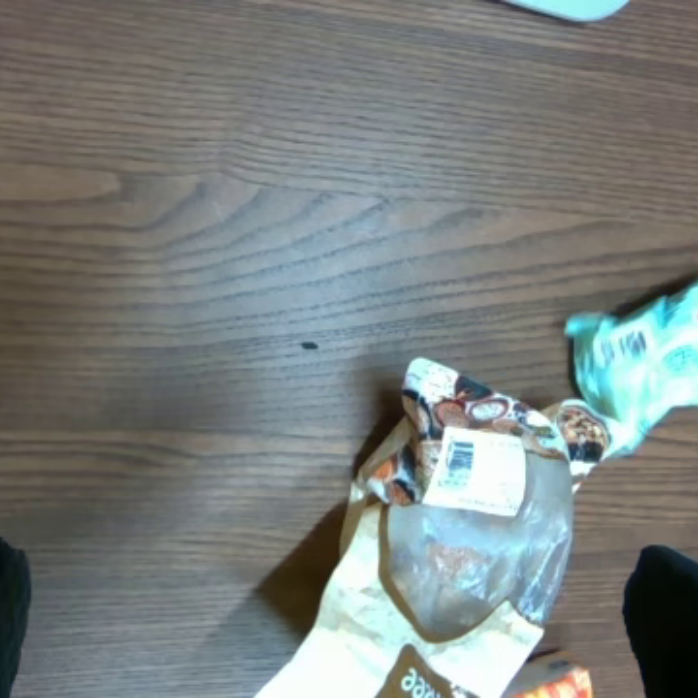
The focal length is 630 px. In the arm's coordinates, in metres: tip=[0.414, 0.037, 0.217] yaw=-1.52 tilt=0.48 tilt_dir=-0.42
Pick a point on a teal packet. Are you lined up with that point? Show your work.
Teal packet: pixel (693, 351)
Spot straight below the gripper: (217, 402)
Offset right in the picture ≈ 0.252 m
Offset up in the picture ≈ 0.028 m
Picture right, in the arm's axes = (cos(yaw), sin(yaw)) = (cos(-1.52), sin(-1.52)) = (0.051, -0.999)
Picture up, in the arm's axes = (-sin(yaw), cos(yaw)) = (0.999, 0.051)
Move = offset right × picture right + offset up × picture up = 0.252 × (0.051, -0.999) + 0.028 × (0.999, 0.051) = (0.041, -0.250) m
Goal = tip + move = (0.414, 0.037) + (0.041, -0.250) = (0.455, -0.213) m
Distance to move = √(0.041² + (-0.250)²) = 0.253 m
Lined up (within 0.02 m)? 0.253 ≥ 0.02, so no
